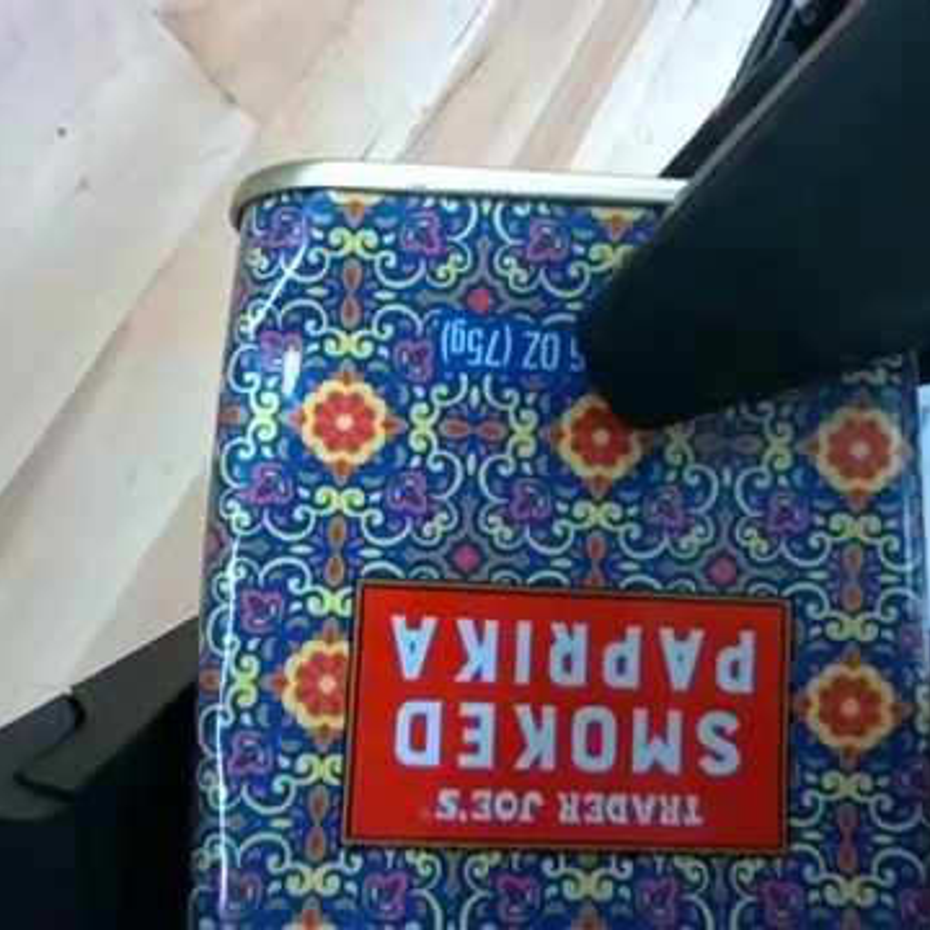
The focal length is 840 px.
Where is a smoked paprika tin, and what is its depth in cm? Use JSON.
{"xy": [564, 660], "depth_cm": 6.7}
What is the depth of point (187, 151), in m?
0.256
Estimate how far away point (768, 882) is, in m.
0.066
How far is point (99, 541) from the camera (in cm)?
25.2
